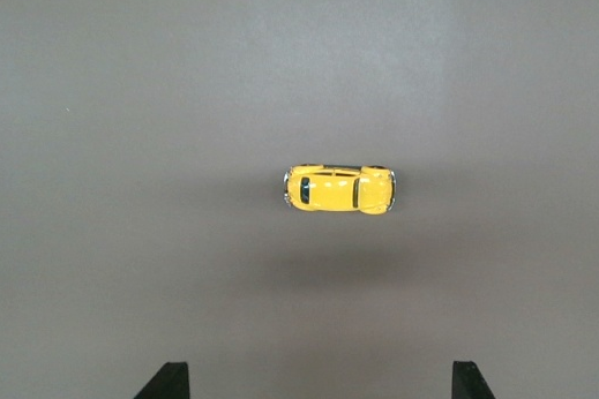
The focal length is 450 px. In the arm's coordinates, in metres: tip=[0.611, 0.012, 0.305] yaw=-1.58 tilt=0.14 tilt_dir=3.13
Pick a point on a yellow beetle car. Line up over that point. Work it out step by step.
Yellow beetle car: at (314, 186)
Going straight down, the gripper lands at: (338, 200)
Error right in the picture: about -0.023 m
Error up in the picture: about 0.014 m
Picture right, in the arm's axes = (cos(yaw), sin(yaw)) = (cos(-1.58), sin(-1.58)) = (-0.009, -1.000)
Picture up, in the arm's axes = (-sin(yaw), cos(yaw)) = (1.000, -0.009)
Move = error right * picture right + error up * picture up = -0.023 * (-0.009, -1.000) + 0.014 * (1.000, -0.009) = (0.014, 0.023) m
Target = tip + move = (0.611, 0.012) + (0.014, 0.023) = (0.625, 0.035) m
Length of the move = sqrt(0.014^2 + 0.023^2) = 0.027 m
Lined up before the move (within 0.02 m)? 0.027 >= 0.02, so no
